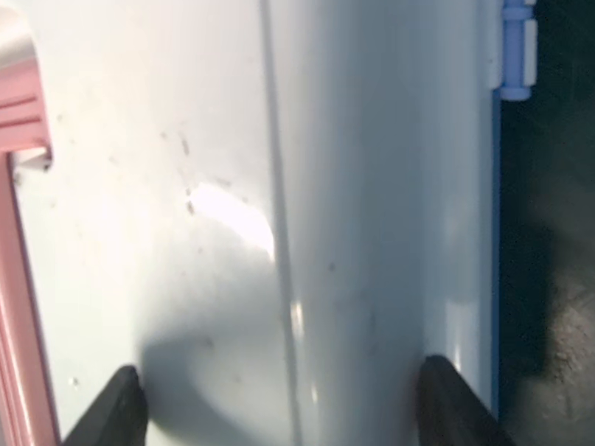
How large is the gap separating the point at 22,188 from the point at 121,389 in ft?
0.140

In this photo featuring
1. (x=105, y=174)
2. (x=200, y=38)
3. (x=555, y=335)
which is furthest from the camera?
(x=555, y=335)

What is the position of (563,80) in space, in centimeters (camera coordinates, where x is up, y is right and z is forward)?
(4.3, 8.3, 15.5)

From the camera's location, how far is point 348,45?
0.062 metres

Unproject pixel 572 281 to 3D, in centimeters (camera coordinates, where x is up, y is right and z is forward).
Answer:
(-1.6, 9.1, 17.7)

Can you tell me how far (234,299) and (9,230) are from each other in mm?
68

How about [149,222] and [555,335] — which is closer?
[149,222]

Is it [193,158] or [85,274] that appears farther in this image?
[85,274]

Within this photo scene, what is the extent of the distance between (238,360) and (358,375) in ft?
0.060

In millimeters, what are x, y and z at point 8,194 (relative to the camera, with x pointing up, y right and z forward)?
(6, -66, 110)

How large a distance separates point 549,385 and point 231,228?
0.164 m

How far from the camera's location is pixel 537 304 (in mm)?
186

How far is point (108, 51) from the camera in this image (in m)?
0.073

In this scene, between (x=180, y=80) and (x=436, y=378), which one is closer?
(x=180, y=80)

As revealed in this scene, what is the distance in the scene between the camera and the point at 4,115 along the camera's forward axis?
9.8cm

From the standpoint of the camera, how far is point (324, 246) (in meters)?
0.070

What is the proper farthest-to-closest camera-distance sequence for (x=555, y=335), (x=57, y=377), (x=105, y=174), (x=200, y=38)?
(x=555, y=335), (x=57, y=377), (x=105, y=174), (x=200, y=38)

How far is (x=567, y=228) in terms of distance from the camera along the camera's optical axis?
0.171m

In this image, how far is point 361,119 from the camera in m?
0.066

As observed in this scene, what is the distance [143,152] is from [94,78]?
14 millimetres

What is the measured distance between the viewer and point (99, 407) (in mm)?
85

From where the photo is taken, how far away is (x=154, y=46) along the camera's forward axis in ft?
0.223

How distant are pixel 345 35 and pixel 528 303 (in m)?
0.154
